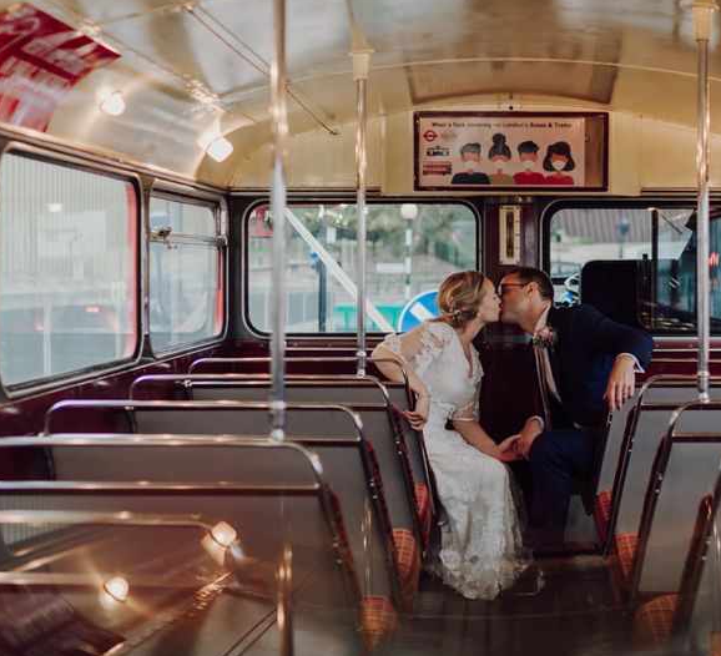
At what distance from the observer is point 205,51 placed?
4947 mm

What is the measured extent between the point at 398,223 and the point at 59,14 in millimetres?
3540

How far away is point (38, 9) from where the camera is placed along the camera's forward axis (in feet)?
12.9

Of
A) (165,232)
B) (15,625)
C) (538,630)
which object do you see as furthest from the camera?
(165,232)

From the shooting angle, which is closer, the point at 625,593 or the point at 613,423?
the point at 625,593

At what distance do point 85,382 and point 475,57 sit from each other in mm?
2481

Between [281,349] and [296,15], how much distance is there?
1.65 m

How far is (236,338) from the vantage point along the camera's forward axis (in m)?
7.51

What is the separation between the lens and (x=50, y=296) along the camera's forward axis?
4784 millimetres

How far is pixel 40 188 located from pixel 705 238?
2.57 m

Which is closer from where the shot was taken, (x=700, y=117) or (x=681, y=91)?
(x=700, y=117)

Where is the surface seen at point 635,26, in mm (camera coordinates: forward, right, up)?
(4929, 1138, 1246)

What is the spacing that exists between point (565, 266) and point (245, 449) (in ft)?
12.4

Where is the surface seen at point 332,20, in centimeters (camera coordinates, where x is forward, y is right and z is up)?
(480, -11, 124)

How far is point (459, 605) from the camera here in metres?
4.87

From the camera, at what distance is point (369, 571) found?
385 cm

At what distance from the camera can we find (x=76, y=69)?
4543 millimetres

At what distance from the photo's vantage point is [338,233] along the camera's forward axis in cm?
737

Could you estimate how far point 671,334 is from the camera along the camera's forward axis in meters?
7.35

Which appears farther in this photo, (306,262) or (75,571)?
(306,262)

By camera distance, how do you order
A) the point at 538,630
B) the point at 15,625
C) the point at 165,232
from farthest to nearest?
1. the point at 165,232
2. the point at 538,630
3. the point at 15,625

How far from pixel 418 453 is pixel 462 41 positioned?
1.90m

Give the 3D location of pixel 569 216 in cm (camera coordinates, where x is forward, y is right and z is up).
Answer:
(726, 128, 68)
